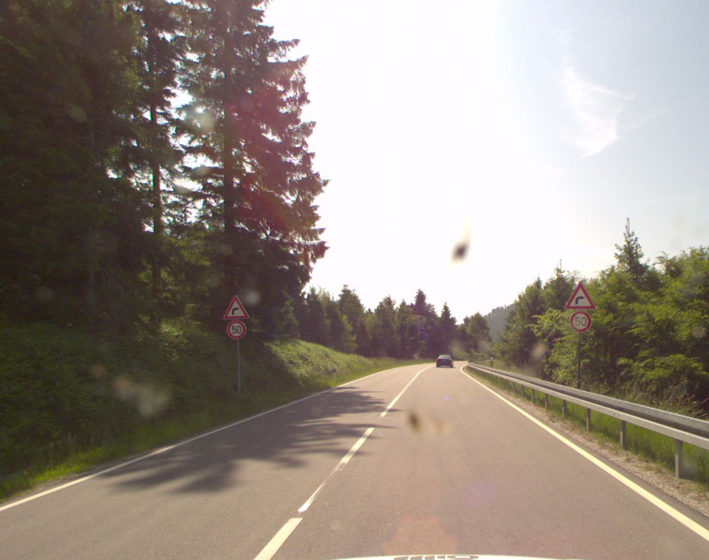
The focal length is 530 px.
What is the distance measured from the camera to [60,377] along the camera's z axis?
12909mm

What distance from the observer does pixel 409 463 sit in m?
6.93

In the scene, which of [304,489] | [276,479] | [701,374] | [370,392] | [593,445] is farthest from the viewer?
[370,392]

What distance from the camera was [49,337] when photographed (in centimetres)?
1495

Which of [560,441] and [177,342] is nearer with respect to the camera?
[560,441]

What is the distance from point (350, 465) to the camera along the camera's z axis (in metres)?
7.10

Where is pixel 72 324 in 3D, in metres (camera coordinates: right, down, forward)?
(-9.15, 1.61, 19.12)

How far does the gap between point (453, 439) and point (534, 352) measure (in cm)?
3722

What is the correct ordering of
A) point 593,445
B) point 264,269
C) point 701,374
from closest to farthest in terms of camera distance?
1. point 593,445
2. point 701,374
3. point 264,269

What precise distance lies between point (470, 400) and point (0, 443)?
37.2 feet

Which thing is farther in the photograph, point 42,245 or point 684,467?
point 42,245

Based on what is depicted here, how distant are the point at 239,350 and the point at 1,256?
10.7m

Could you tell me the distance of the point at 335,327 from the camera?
59168mm

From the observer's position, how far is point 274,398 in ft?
60.5

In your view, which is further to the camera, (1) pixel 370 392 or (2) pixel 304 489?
(1) pixel 370 392

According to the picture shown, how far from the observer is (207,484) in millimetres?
6575

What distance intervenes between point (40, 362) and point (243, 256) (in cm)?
1672

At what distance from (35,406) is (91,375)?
88.7 inches

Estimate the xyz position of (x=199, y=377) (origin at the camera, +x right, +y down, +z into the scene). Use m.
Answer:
(-5.26, 3.46, 19.18)

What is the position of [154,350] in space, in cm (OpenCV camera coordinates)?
(-657, 245, 1891)

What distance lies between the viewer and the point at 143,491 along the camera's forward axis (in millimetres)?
6447

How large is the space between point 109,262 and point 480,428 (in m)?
14.8

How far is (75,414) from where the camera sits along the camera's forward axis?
41.6ft
